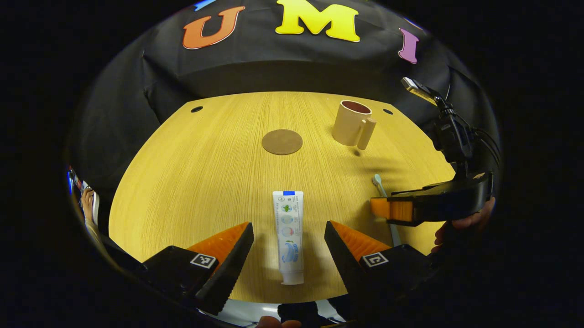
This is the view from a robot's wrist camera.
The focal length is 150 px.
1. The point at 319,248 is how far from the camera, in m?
Roughly 0.186 m.
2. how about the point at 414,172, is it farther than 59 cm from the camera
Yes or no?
No.
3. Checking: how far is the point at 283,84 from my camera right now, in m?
Roughly 0.513 m.
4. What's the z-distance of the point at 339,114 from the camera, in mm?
Roughly 291 mm.
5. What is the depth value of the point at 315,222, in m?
Roughly 0.217 m.
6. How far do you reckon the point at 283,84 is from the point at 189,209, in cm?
Roughly 59.1 cm.
